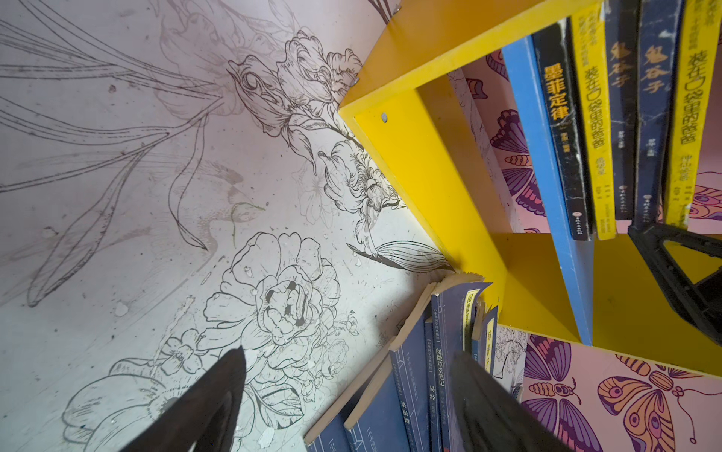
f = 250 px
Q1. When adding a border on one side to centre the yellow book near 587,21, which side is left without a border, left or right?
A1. left

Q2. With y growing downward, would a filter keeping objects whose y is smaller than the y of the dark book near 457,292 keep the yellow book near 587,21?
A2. yes

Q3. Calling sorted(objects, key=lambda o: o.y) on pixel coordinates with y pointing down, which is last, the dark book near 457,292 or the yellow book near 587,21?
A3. the dark book

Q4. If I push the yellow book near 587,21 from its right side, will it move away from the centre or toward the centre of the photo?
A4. toward the centre

